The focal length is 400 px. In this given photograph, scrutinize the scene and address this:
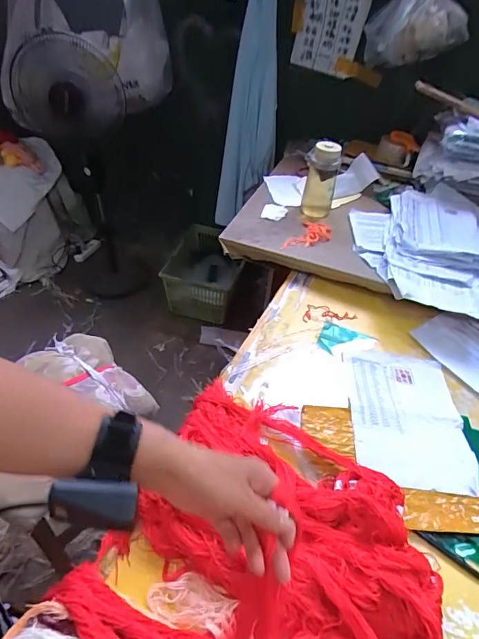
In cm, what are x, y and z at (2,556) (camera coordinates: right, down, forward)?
(-62.8, 62.8, 104.9)

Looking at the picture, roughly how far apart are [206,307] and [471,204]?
96.2cm

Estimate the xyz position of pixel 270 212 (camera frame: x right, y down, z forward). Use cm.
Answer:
(8.5, -29.0, 107.1)

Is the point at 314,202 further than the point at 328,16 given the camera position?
No

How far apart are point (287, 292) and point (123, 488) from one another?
0.672 metres

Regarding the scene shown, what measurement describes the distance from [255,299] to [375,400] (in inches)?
42.69

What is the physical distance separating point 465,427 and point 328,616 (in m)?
0.420

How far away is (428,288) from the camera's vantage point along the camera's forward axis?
0.892 metres

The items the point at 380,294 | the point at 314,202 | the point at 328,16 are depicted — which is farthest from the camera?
the point at 328,16

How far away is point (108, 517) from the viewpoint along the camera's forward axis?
312 millimetres

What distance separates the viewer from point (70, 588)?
0.477 m

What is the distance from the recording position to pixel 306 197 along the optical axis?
111.7 cm

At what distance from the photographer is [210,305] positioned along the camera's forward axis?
1.560 m

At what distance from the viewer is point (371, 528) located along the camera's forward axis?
530 millimetres

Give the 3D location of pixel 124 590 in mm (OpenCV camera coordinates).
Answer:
(-145, 341, 499)

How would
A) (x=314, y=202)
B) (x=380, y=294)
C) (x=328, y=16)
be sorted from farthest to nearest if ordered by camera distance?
(x=328, y=16)
(x=314, y=202)
(x=380, y=294)

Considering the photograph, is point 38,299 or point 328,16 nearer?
point 328,16

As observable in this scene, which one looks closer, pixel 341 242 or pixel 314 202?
pixel 341 242

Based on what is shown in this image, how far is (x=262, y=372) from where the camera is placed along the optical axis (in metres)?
0.749

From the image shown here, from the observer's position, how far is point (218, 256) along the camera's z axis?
68.66 inches

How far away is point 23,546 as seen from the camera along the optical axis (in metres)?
1.067

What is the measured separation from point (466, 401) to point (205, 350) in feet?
3.265

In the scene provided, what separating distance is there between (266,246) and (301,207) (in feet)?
0.818
